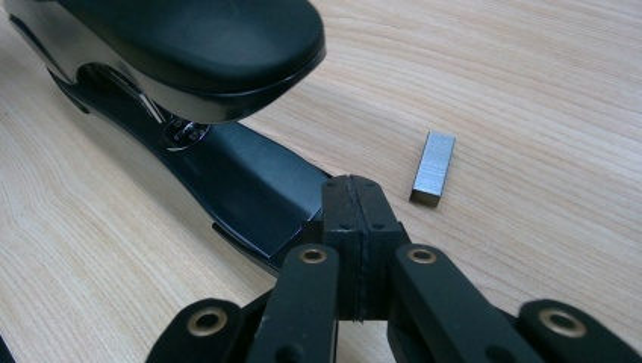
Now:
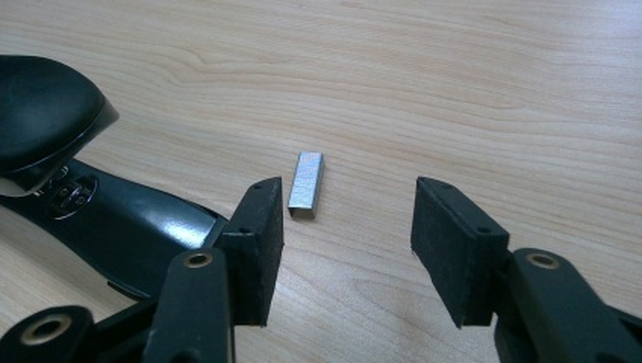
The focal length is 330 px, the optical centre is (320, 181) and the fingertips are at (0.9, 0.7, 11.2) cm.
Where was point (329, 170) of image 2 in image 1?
[455, 157]
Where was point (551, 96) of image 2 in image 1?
out of view
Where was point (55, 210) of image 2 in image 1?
[169, 141]
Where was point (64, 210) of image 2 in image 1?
[177, 143]
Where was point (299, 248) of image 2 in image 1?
[416, 236]
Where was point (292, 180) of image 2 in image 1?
[418, 161]
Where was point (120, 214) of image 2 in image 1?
[230, 157]
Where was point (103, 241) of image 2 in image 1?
[213, 181]
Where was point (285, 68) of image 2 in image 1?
[410, 35]
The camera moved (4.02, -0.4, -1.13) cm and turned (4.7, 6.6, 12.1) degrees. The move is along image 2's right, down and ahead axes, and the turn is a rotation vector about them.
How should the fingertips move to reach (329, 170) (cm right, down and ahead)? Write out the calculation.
Match in image 1: (455, 157)
Lens distortion: small
Without the rotation = (455, 157) rotated by (-4.7, -6.6, -12.1) degrees = (407, 162)
Parallax in x = 407 - 329 = 78 px
Pixels from centre = 407 - 320 = 87 px
Depth = (focal length · move right - pixels from centre · move ahead) / parallax = (330 · 4.02 - 87 · (-1.13)) / 78 = (1326.6 - (-98.31)) / 78 = 1424.91 / 78 = 18.3 cm
Right of the camera = (x - centre x) · depth / focal length = (329 - 320) · 18.3 / 330 = 0.5 cm
Down from the camera = (y - centre y) · depth / focal length = (170 - 181) · 18.3 / 330 = -0.6 cm
Offset = (right, down, depth) - fingertips = (0.5, -0.6, 18.3) - (0.9, 0.7, 11.2) = (-0.4, -1.3, 7.1) cm
Between the fingers? no
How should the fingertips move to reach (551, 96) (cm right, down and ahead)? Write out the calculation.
Match in image 1: out of view, so can't triangulate
Estimated depth ≈ 19.0 cm
Right of the camera ≈ 13.5 cm
Down from the camera ≈ -5.0 cm
Offset = (right, down, depth) - fingertips = (13.5, -5.0, 19.0) - (0.9, 0.7, 11.2) = (12.6, -5.7, 7.8) cm
Between the fingers? no
